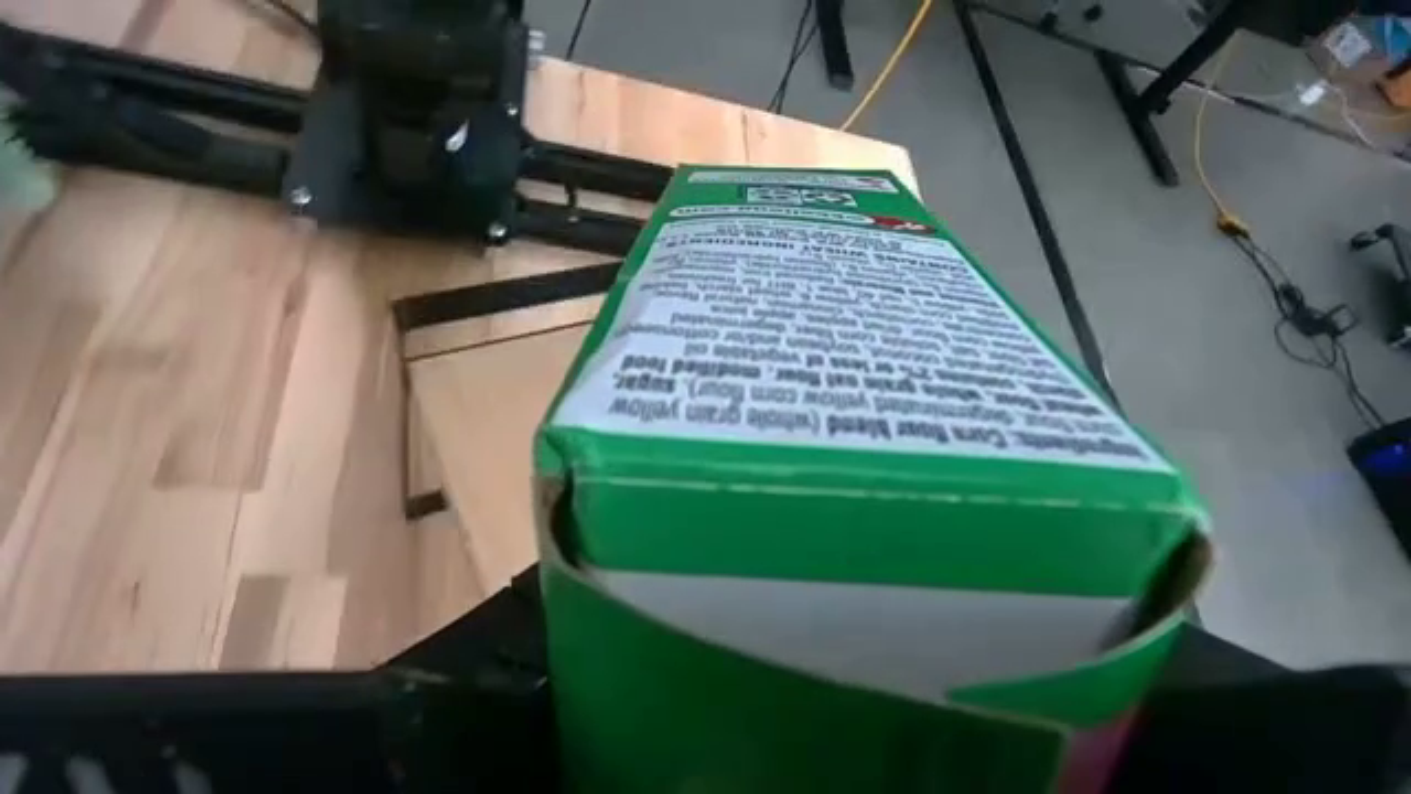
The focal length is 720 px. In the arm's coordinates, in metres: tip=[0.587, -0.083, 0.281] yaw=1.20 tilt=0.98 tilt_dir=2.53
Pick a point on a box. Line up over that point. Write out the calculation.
Box: pixel (874, 550)
Going straight down, the gripper lands at: (788, 520)
Error right in the image ≈ -0.021 m, ignoring height (the point only appears right of the landing spot because of the viewpoint)
Error up in the image ≈ -0.027 m
Image right, in the arm's axes = (cos(yaw), sin(yaw)) = (cos(1.20), sin(1.20)) = (0.362, 0.932)
Image up, in the arm's axes = (-sin(yaw), cos(yaw)) = (-0.932, 0.362)
Move = error right × image right + error up × image up = -0.021 × (0.362, 0.932) + (-0.027) × (-0.932, 0.362) = (0.018, -0.029) m
Target = tip + move = (0.587, -0.083) + (0.018, -0.029) = (0.605, -0.112) m
Length of the move = √(0.018² + (-0.029)²) = 0.034 m
Lined up before the move (within 0.02 m)? 0.034 ≥ 0.02, so no
